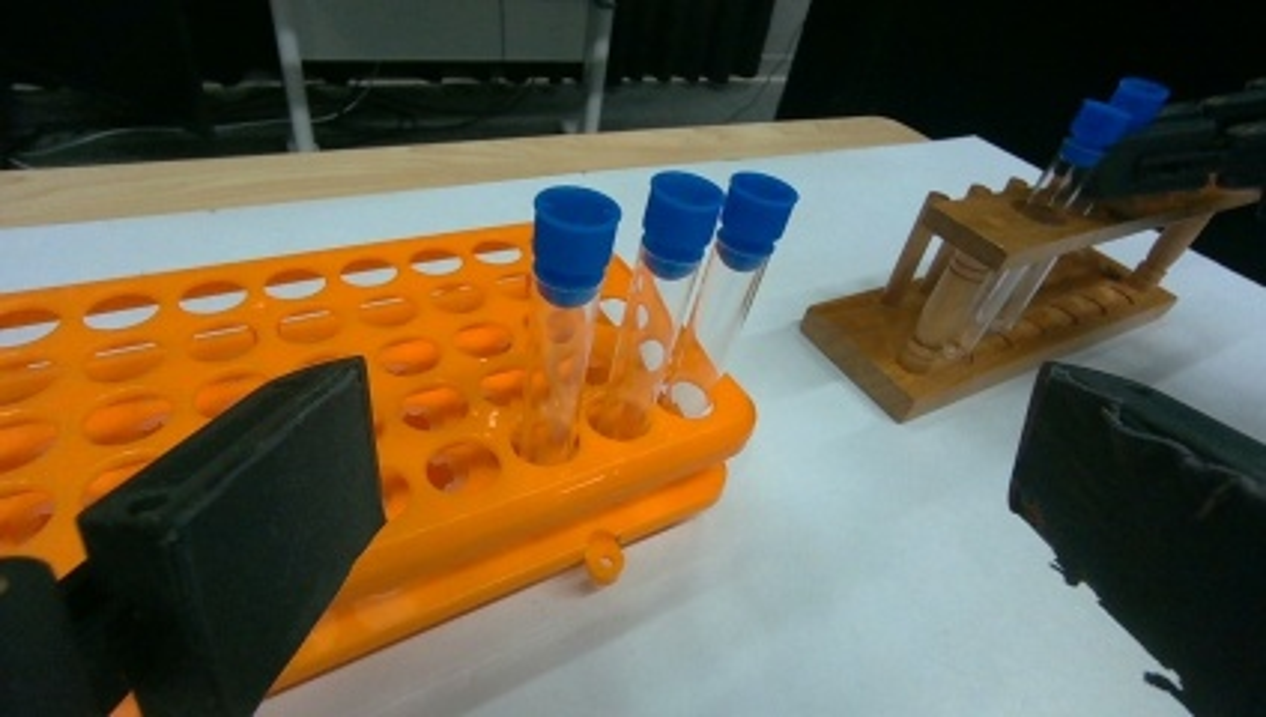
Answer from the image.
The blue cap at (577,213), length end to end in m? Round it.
0.02 m

